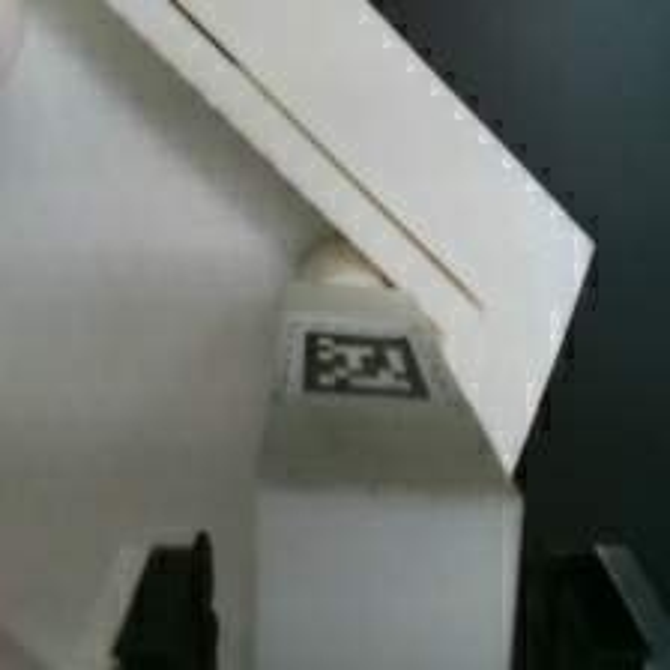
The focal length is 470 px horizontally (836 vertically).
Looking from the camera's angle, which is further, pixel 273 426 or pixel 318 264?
pixel 318 264

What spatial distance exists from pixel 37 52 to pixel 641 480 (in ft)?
0.647

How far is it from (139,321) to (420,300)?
0.272 feet

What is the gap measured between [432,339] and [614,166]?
85mm

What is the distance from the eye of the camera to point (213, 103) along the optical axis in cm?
10.6

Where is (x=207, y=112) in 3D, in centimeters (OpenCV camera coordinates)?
(-3.7, -3.4, 13.1)

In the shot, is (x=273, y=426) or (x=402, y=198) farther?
(x=402, y=198)

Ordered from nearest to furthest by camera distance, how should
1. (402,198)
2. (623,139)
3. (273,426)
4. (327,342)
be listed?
(273,426) < (327,342) < (402,198) < (623,139)

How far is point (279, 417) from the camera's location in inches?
2.54

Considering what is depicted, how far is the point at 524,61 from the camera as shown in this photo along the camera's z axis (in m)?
0.136

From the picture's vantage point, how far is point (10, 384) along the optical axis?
0.142 m

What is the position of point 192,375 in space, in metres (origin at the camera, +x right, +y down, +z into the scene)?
(-0.045, 0.008, 0.143)

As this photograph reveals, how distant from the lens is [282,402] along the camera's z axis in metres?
0.068

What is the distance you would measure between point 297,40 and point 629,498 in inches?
5.40

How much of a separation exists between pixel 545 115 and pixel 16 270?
15.5 centimetres

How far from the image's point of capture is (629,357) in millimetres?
151

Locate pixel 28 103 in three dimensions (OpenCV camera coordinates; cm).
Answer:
(-8.5, -3.5, 12.9)

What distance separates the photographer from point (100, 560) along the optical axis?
152 millimetres

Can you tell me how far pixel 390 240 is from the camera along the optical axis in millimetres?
113

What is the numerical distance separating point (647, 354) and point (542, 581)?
0.319 feet

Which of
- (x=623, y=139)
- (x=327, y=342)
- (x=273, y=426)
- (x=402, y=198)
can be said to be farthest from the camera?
(x=623, y=139)

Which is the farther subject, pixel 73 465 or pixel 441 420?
pixel 73 465

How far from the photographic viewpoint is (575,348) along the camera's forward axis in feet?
0.492
